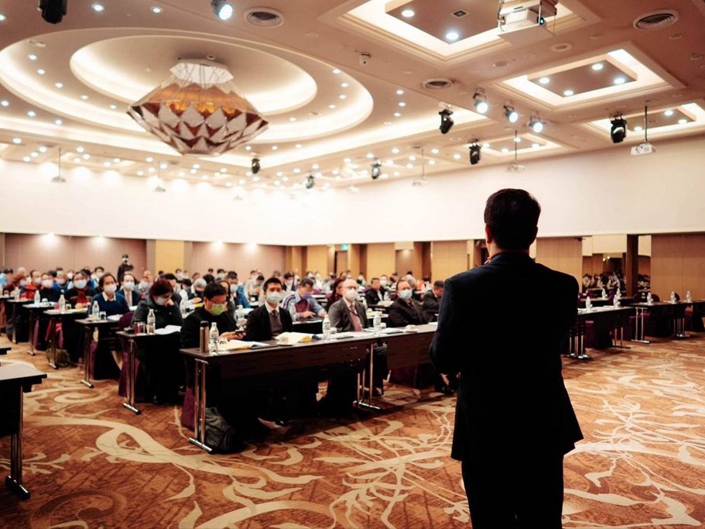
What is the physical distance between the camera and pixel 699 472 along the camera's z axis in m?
4.18

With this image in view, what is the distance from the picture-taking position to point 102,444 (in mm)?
4869

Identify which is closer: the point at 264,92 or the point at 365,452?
the point at 365,452

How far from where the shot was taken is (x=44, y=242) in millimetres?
18631

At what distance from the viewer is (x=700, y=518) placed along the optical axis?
3.40 m

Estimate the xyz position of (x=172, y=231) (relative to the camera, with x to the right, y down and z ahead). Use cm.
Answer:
(-700, -129, 2065)

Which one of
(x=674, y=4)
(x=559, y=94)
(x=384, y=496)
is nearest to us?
(x=384, y=496)

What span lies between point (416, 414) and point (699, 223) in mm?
10779

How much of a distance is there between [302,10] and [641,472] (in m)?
6.11

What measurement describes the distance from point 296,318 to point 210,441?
3492mm

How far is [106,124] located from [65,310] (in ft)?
22.3

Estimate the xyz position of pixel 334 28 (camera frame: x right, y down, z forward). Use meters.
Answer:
(-0.23, -3.15, 7.03)

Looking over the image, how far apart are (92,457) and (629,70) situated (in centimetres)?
978

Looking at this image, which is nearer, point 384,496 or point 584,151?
point 384,496

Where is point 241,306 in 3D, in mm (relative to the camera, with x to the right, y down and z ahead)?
(-2240, 848, 10730)

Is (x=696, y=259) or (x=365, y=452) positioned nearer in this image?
(x=365, y=452)

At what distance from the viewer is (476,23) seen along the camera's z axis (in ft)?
24.1

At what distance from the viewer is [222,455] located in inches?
181

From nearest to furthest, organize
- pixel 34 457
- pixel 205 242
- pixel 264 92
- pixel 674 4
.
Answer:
pixel 34 457, pixel 674 4, pixel 264 92, pixel 205 242

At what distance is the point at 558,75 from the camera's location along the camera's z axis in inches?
367

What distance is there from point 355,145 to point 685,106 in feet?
25.7

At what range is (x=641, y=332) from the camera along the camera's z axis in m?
11.9

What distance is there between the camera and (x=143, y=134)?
14696 millimetres
